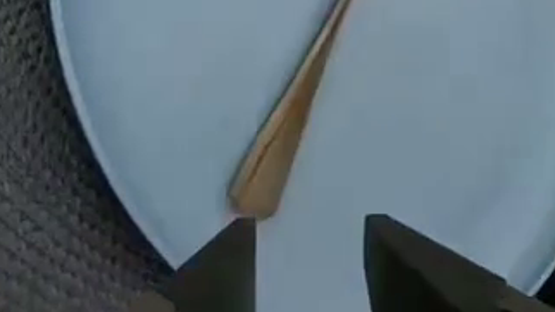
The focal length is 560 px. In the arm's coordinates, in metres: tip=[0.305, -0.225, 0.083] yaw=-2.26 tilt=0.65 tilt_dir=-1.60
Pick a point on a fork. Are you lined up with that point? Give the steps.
Fork: pixel (274, 149)
Spot straight below the gripper: (167, 211)
Offset right in the image ~ 0.043 m
Offset up in the image ~ 0.020 m
Image right, in the arm's axes = (cos(yaw), sin(yaw)) = (cos(-2.26), sin(-2.26)) = (-0.636, -0.772)
Image up, in the arm's axes = (-sin(yaw), cos(yaw)) = (0.772, -0.636)
Move = offset right * image right + offset up * image up = 0.043 * (-0.636, -0.772) + 0.020 * (0.772, -0.636) = (-0.012, -0.046) m
Target = tip + move = (0.305, -0.225) + (-0.012, -0.046) = (0.293, -0.271) m
Distance to move = sqrt((-0.012)**2 + (-0.046)**2) = 0.048 m
Lined up (within 0.02 m)? 0.048 >= 0.02, so no
